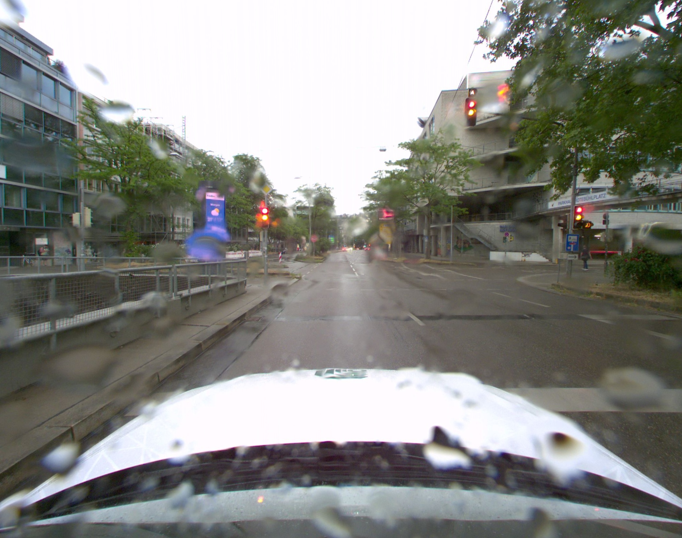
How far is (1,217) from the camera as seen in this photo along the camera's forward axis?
21550 millimetres

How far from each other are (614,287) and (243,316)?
12.1 m

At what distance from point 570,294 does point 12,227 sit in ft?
107

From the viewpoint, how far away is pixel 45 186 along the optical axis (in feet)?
80.6

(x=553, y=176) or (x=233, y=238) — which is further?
(x=233, y=238)

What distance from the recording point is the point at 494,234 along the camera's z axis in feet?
131

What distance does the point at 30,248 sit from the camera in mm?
25887

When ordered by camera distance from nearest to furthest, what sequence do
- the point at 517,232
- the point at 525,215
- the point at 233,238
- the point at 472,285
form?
1. the point at 472,285
2. the point at 525,215
3. the point at 517,232
4. the point at 233,238

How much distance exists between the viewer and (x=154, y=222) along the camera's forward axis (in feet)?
135

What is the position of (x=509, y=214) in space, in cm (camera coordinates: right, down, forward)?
(2071, -673, 3892)

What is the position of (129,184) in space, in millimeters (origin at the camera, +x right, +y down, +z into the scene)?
(-17737, -6995, 25915)

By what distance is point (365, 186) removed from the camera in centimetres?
4482

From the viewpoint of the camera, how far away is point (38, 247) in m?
25.8

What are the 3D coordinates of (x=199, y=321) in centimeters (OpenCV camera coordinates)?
(-285, 103, 639)

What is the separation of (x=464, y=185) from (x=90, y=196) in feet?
139

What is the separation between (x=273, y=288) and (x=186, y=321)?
501 centimetres

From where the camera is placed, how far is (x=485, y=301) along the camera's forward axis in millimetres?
9424

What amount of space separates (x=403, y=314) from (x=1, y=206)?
1147 inches

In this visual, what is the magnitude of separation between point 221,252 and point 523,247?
34934mm

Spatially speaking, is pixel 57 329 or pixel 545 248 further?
pixel 545 248

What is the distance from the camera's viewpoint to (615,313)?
7.76m

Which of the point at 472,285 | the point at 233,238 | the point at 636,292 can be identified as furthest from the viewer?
the point at 233,238

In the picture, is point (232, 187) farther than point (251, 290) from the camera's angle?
Yes
